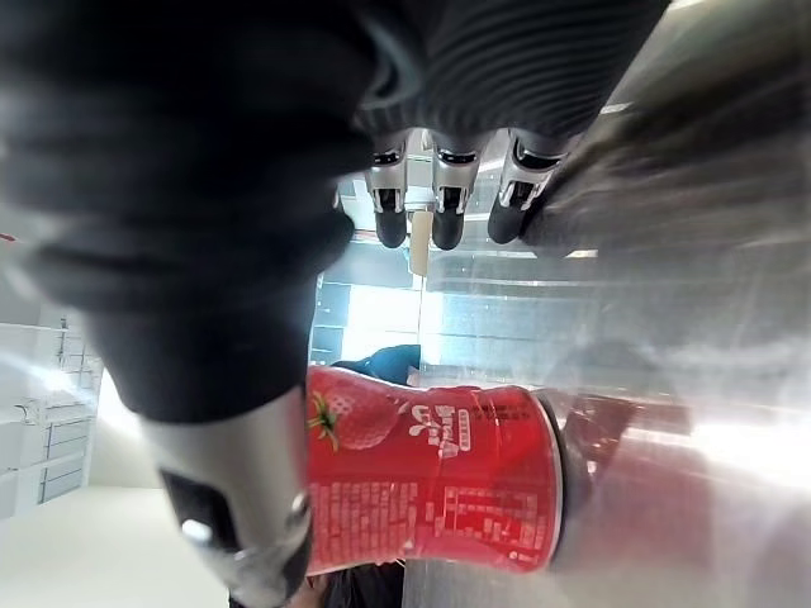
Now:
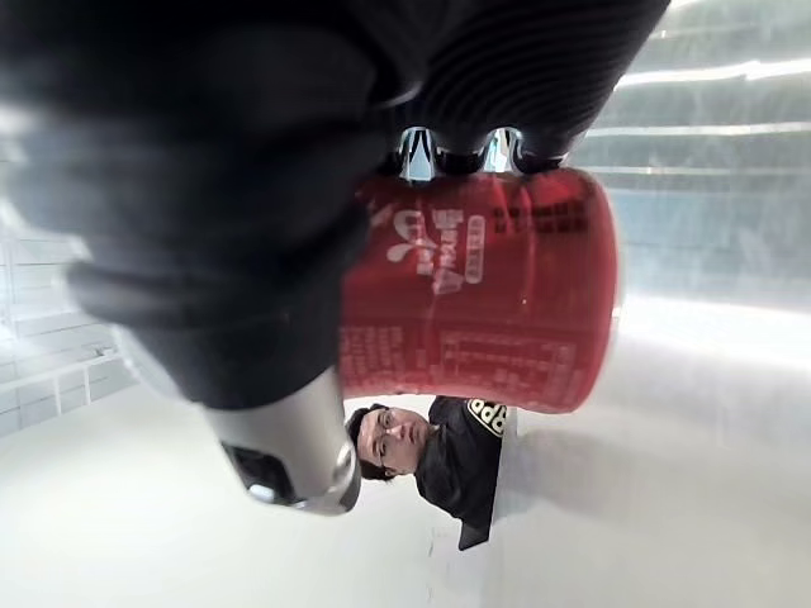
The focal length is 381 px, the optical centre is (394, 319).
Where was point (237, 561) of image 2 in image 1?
out of view
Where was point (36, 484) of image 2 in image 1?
out of view
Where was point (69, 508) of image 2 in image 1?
out of view
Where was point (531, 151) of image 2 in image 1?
on the gripper
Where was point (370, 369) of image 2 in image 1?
moved
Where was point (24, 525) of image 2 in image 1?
out of view
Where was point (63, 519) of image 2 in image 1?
out of view
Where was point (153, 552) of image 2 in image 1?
out of view
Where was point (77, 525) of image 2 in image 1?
out of view
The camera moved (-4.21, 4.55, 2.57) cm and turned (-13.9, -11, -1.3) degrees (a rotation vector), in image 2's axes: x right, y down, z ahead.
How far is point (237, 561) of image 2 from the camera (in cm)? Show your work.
Same point in image 1: out of view, so can't triangulate
Depth by eye: about 127.9 cm
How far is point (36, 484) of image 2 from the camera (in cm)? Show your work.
Same point in image 1: out of view, so can't triangulate
Depth by eye: about 154.8 cm
